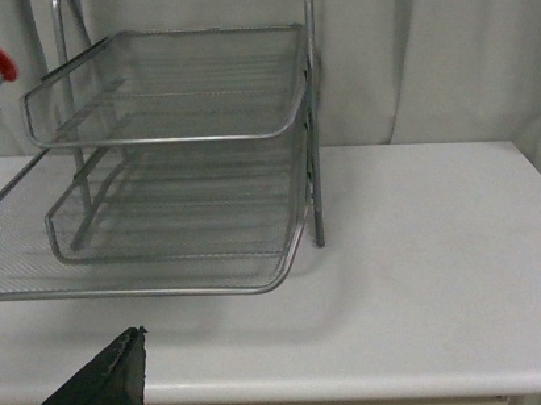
Could you estimate how far point (370, 233) is from the camera? No need to be exact.
Answer: 59 centimetres
Which is closest to the camera between point (88, 167) and point (436, 274)?
Answer: point (436, 274)
Which would the camera see as farther away: point (486, 55) or point (385, 322)?
Answer: point (486, 55)
Can you tell how far point (278, 326) is from the camera? No need to be exact.
Answer: 47 centimetres
What depth does the camera see point (44, 322) at? No need to be exact.
Answer: 50 centimetres
